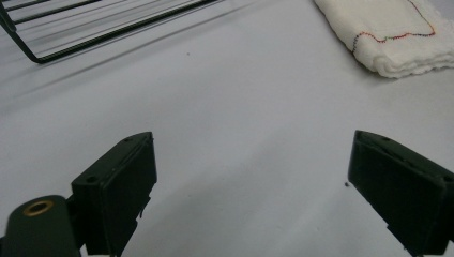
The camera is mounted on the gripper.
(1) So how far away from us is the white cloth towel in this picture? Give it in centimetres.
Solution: about 20.7 cm
